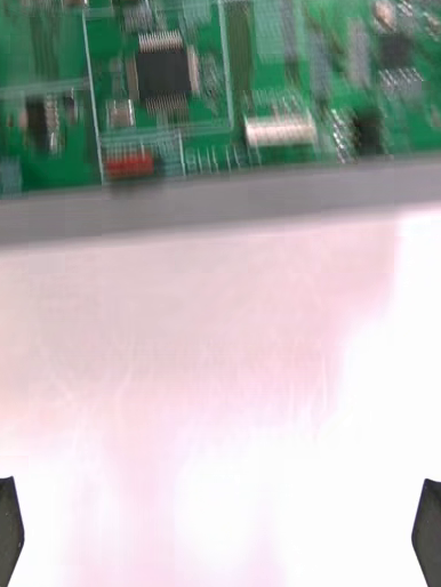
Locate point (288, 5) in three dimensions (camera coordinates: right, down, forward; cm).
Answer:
(1.2, -5.3, 7.9)

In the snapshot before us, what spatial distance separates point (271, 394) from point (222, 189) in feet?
0.584

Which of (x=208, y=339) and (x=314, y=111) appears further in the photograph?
(x=208, y=339)

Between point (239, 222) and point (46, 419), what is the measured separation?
0.211 metres

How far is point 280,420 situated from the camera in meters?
0.247

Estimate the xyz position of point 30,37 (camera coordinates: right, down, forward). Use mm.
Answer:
(-36, -49, 82)

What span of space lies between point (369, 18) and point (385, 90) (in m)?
0.013

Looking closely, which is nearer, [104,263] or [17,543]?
[17,543]

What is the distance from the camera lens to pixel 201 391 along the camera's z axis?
246mm

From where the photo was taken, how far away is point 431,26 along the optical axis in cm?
7.9

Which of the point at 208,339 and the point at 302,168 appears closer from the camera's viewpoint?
the point at 302,168

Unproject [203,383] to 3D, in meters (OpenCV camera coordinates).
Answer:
(-0.009, 0.048, 0.246)

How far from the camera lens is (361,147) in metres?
0.083

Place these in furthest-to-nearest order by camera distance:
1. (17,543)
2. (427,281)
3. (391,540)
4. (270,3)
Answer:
(391,540), (427,281), (17,543), (270,3)

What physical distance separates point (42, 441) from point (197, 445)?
0.284ft

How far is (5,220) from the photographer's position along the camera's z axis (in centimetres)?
8.9

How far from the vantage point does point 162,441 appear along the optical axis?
252mm

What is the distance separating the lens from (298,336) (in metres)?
0.239

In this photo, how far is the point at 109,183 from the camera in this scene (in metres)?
0.087

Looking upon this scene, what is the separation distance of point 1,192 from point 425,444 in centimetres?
24.3

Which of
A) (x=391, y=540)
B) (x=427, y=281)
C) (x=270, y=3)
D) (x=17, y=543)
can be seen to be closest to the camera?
(x=270, y=3)

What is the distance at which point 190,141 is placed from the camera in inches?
3.33

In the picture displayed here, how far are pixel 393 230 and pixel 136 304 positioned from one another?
5.48 inches
